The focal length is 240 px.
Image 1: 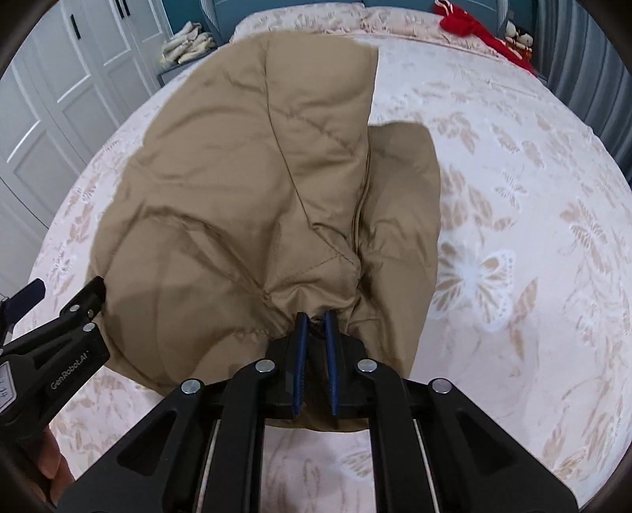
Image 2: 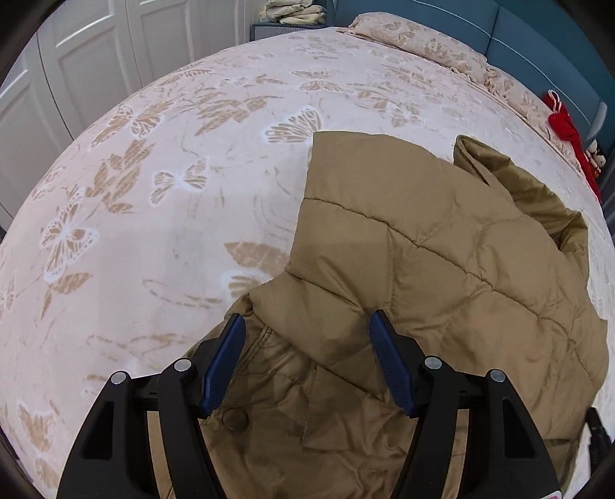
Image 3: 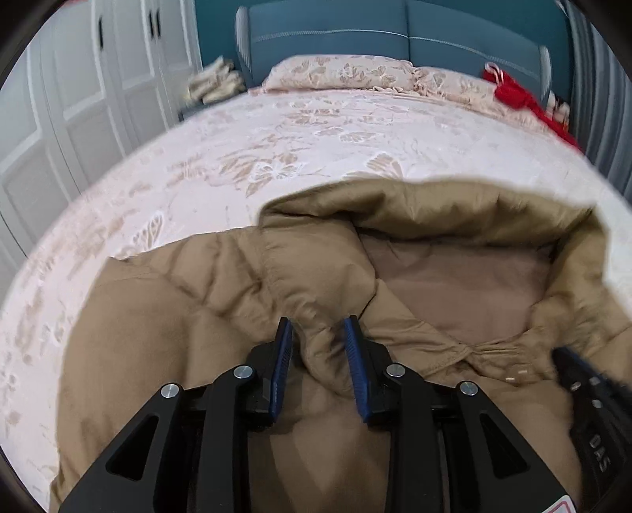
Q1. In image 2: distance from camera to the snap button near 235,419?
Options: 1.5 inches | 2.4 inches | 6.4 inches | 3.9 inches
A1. 3.9 inches

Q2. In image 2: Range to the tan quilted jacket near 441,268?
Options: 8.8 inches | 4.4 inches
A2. 4.4 inches

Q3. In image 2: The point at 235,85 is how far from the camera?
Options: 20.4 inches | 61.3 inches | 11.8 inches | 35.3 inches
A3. 11.8 inches

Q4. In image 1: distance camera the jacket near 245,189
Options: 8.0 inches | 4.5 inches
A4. 4.5 inches

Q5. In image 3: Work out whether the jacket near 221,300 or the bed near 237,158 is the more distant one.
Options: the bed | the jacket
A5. the bed

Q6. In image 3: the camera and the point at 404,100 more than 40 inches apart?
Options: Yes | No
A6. No

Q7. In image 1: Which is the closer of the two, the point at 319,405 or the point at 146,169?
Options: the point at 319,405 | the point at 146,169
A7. the point at 319,405

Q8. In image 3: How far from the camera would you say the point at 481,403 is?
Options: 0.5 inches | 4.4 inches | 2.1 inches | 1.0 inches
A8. 2.1 inches

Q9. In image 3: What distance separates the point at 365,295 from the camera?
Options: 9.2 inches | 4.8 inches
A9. 4.8 inches

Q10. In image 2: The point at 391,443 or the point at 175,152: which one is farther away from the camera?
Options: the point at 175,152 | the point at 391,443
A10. the point at 175,152

